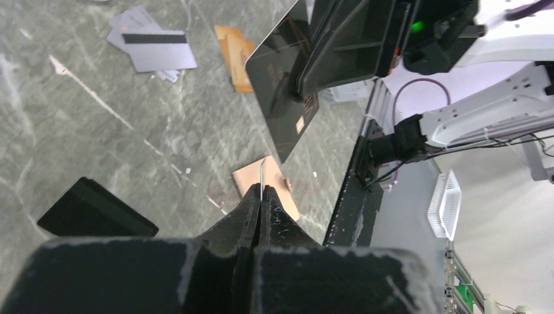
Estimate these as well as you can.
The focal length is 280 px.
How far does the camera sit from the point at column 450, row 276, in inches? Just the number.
33.1
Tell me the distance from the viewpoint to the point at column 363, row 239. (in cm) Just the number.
56.0
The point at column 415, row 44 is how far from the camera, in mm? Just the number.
277
